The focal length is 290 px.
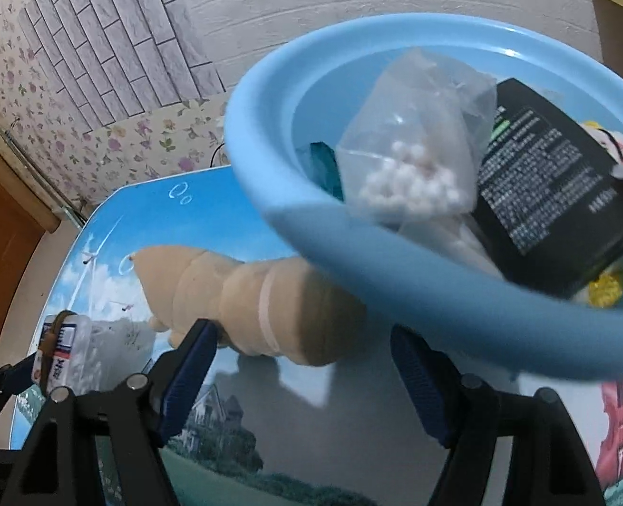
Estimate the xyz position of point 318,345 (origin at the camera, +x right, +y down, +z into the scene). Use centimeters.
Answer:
(0.3, 3.3, 10.1)

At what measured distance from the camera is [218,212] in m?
0.212

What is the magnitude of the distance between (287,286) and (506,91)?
123mm

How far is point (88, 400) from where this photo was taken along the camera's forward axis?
0.198ft

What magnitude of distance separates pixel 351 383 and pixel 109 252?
0.232 metres

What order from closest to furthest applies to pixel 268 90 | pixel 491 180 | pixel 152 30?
1. pixel 491 180
2. pixel 268 90
3. pixel 152 30

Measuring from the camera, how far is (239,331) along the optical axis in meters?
0.110

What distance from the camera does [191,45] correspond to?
51.5cm

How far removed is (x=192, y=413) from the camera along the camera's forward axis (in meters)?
0.128

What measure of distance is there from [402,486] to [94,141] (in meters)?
1.218

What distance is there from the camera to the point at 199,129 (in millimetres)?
742

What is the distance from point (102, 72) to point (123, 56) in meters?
0.114

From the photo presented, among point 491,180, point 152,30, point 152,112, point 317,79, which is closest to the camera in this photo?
point 491,180

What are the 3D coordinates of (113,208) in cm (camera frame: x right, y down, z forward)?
(-21.5, -4.7, 26.2)

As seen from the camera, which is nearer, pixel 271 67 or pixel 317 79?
pixel 271 67

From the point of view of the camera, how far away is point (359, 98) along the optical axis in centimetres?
17.6

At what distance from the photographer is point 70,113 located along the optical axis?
0.687 meters

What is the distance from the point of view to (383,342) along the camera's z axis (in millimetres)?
132

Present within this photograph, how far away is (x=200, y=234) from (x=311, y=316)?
0.137 m

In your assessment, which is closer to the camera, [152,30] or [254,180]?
[254,180]

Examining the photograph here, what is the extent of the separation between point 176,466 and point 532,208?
0.195 meters

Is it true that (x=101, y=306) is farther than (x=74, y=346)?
Yes

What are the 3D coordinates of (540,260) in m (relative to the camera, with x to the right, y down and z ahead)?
(0.073, 0.003, 0.072)
